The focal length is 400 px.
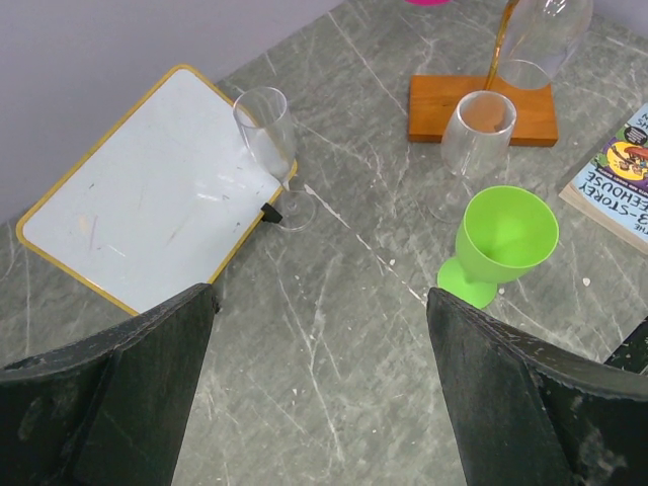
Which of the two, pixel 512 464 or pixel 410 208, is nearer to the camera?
pixel 512 464

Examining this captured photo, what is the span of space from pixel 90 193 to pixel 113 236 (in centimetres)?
5.6

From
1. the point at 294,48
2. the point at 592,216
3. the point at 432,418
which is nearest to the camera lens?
the point at 432,418

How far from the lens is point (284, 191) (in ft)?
1.914

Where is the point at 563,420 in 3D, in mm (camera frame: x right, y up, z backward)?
(39, -29, -64)

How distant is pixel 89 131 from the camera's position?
1.993 feet

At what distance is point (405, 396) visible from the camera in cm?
46.1

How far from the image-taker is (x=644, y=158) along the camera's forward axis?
0.536m

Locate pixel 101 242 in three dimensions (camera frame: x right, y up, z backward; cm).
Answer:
(-26.2, 0.4, -46.6)

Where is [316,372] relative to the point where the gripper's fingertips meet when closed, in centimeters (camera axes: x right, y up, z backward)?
(-0.9, -13.5, -33.2)

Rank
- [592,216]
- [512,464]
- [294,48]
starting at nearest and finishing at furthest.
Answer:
[512,464], [592,216], [294,48]

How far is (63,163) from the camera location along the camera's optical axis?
617 millimetres

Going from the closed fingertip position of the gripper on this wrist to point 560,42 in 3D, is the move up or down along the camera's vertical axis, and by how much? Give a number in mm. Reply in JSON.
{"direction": "up", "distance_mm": 212}

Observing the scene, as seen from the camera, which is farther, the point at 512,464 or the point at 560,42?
the point at 560,42

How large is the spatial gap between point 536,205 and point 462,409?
31.8 cm

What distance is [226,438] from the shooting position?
0.459m

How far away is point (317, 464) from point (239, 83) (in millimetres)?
599

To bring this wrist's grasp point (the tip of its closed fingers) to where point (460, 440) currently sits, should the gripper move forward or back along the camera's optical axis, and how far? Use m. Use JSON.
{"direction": "back", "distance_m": 0.035}

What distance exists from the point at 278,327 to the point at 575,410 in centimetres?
46.3

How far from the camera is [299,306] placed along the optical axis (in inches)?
20.34

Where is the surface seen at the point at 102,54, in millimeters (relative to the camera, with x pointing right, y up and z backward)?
(-304, 264, -542)

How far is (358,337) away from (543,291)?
0.239 metres

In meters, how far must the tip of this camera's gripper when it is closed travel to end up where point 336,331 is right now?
0.361

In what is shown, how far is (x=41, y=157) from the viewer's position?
588 millimetres

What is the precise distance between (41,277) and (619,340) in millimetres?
768

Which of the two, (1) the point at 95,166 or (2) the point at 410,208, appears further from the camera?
(2) the point at 410,208

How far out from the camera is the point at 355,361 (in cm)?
48.1
